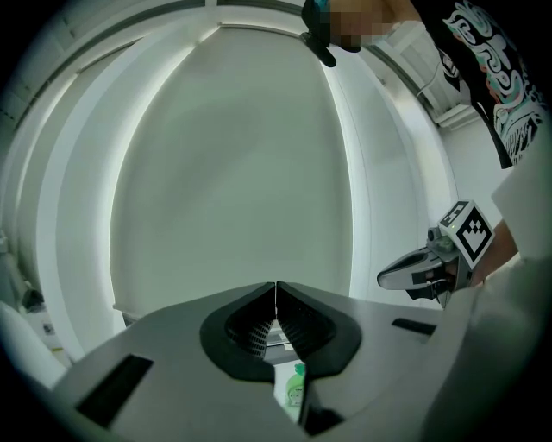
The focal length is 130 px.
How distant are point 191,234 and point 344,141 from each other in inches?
25.32

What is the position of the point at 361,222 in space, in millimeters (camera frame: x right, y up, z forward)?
(294, -6, 399)

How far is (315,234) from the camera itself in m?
0.385

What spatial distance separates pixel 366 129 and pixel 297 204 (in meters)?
0.383

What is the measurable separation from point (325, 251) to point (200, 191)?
16.18 inches

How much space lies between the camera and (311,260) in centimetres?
37.7

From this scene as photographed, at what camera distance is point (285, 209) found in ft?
1.224

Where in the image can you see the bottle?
(297,385)

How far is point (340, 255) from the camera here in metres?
0.399

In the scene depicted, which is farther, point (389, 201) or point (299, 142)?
point (299, 142)

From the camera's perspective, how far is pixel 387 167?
30.4 centimetres

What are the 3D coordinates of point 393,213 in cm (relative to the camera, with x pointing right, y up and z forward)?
(34.1, 2.0, 30.1)

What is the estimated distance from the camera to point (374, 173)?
34.9 cm

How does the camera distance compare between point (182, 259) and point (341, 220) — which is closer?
point (182, 259)

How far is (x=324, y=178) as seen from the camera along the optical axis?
411 millimetres

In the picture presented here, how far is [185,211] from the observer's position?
0.314 meters

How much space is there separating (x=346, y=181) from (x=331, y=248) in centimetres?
24.6

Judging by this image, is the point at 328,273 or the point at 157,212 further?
the point at 328,273
